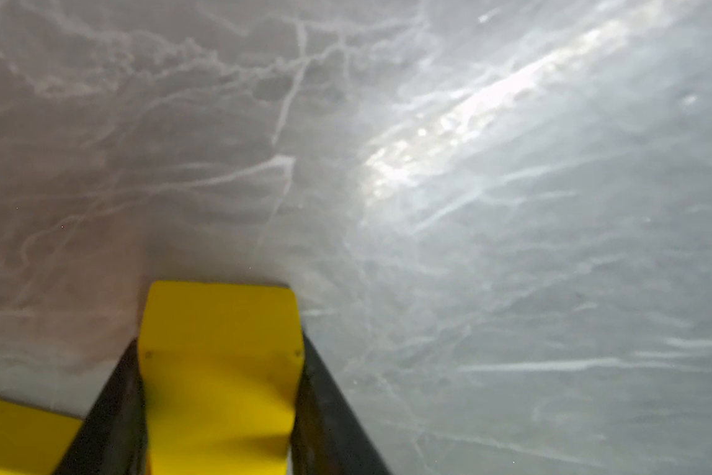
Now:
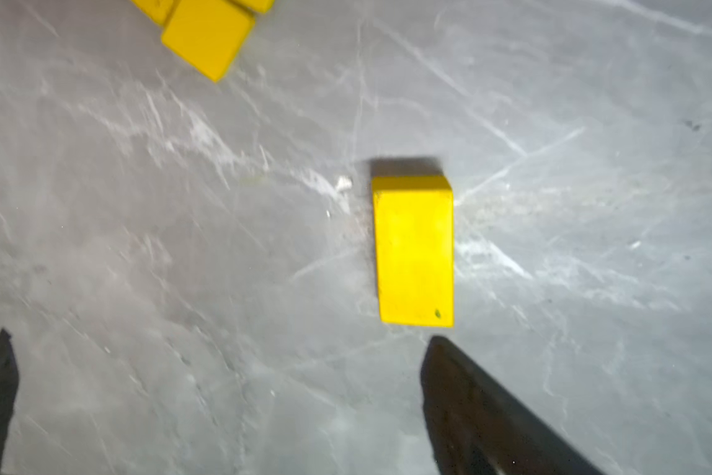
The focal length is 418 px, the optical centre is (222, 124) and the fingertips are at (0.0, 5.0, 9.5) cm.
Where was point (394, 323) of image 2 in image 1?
out of view
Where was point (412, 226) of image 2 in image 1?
out of view
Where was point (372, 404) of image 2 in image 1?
out of view
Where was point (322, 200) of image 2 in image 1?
out of view
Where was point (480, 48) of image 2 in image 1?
[614, 424]
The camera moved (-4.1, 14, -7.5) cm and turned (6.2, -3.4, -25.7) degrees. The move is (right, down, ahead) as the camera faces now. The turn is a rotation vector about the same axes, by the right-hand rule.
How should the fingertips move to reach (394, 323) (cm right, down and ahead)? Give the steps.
Same point in image 1: out of view, so can't triangulate
Depth ≈ 18.7 cm
Right of the camera ≈ 7.7 cm
Down from the camera ≈ 8.3 cm
From the fingertips = (right, down, depth) − fingertips = (7.7, 8.3, 18.7) − (0.0, 5.0, 9.5) = (7.7, 3.3, 9.2) cm
If I closed now, would that point be between the fingertips? no
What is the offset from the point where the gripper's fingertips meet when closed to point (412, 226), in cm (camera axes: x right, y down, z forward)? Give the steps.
Same point in image 1: out of view, so can't triangulate
Depth ≈ 17.2 cm
Right of the camera ≈ 7.8 cm
Down from the camera ≈ 3.9 cm
From the fingertips = (right, down, depth) − fingertips = (7.8, 3.9, 17.2) − (0.0, 5.0, 9.5) = (7.8, -1.1, 7.7) cm
If I closed now, would that point be between the fingertips? no
